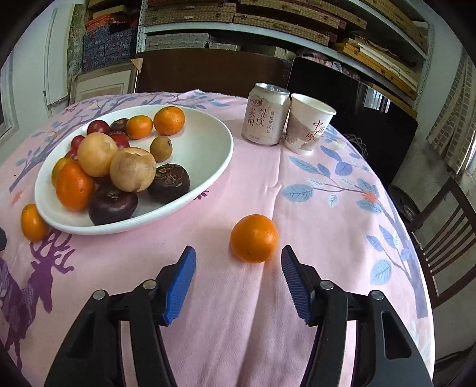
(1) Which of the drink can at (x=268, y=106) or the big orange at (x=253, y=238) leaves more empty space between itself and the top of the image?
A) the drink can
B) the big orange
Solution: B
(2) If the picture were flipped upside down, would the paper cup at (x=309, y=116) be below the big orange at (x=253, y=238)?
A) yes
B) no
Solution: A
